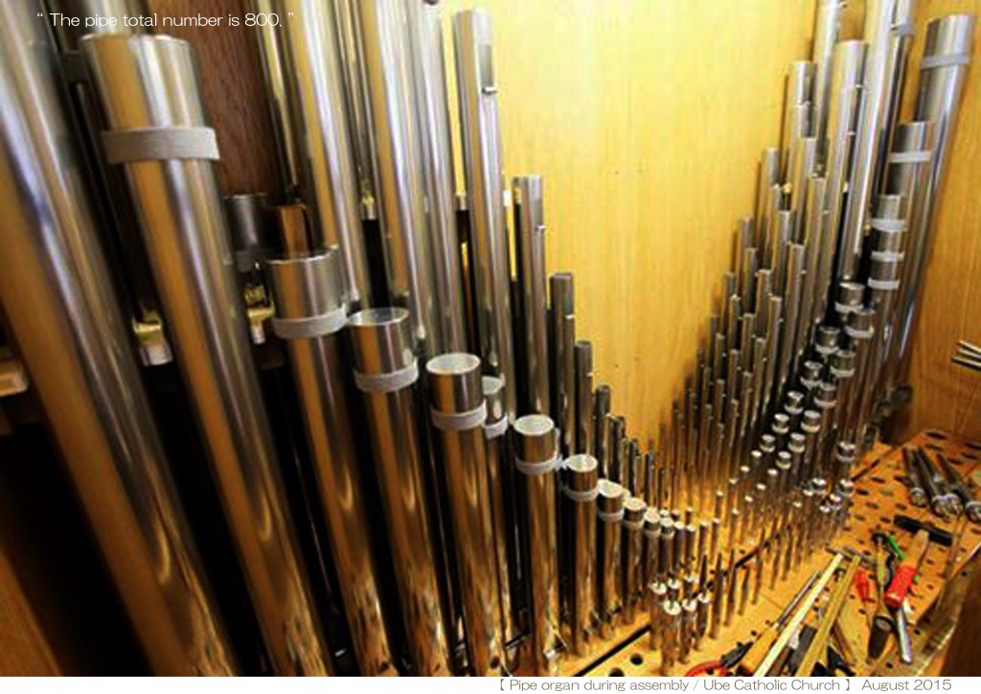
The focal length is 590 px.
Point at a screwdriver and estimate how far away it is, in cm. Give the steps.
Position in the image: (772, 632)
Edges: (740, 674), (817, 571)
Apparent size = sqrt((817 - 740)**2 + (674 - 571)**2) = 129 px
Physical size ~ 21.8 cm
Distance from the camera = focal length * physical size / apparent size = 590 * 21.8 / 129 = 99.7 cm
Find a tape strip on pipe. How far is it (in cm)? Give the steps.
Position in the image: (159, 144)
Edges: (102, 146), (216, 142)
Apparent size = sqrt((216 - 102)**2 + (146 - 142)**2) = 114 px
Physical size ~ 9.5 cm
Distance from the camera = focal length * physical size / apparent size = 590 * 9.5 / 114 = 49.2 cm
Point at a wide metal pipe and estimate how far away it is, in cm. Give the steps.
Position in the image: (208, 324)
Edges: (129, 39), (301, 672)
Apparent size = sqrt((301 - 129)**2 + (672 - 39)**2) = 656 px
Physical size ~ 61.2 cm
Distance from the camera = focal length * physical size / apparent size = 590 * 61.2 / 656 = 55.0 cm
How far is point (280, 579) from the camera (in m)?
0.665
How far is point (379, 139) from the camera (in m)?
0.625
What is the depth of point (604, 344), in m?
1.164
